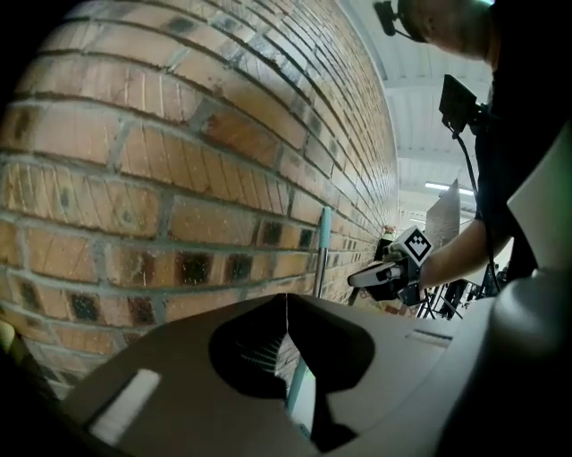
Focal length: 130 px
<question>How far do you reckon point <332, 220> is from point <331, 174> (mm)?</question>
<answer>128 millimetres.</answer>
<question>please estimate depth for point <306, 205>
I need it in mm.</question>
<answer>274 millimetres.</answer>
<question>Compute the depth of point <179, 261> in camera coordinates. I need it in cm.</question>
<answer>13.2 centimetres.</answer>
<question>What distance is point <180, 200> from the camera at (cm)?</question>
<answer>12.3 centimetres.</answer>
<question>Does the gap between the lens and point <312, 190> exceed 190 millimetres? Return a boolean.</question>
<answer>True</answer>
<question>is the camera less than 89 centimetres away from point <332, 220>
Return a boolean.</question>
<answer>True</answer>
